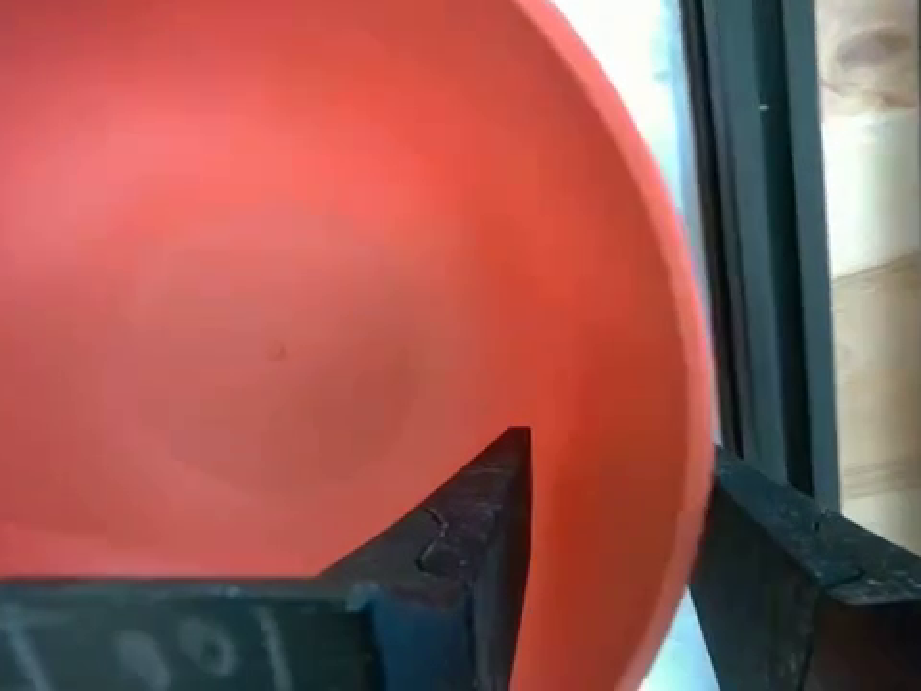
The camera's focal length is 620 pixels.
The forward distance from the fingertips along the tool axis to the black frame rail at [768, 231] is 2.3 inches.
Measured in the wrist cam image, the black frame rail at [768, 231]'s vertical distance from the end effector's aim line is 1.1 inches up.
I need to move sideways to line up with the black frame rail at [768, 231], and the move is 1.8 inches to the right.
